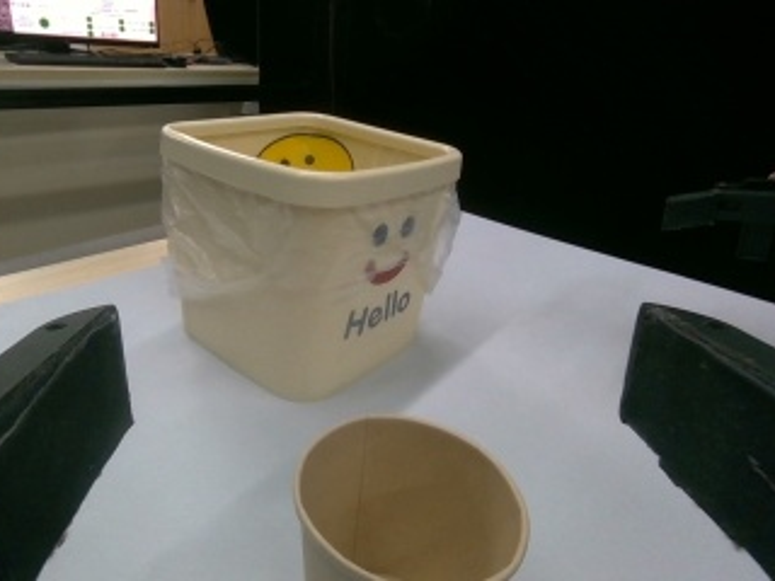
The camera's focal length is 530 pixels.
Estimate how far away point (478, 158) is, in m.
1.336
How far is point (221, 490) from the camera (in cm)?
26.3
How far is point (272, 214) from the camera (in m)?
0.278
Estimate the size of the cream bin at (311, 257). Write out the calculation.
True span ≈ 19.1 cm
Edges: (170, 255), (449, 255)
Apparent span = 449 − 170 = 279 px
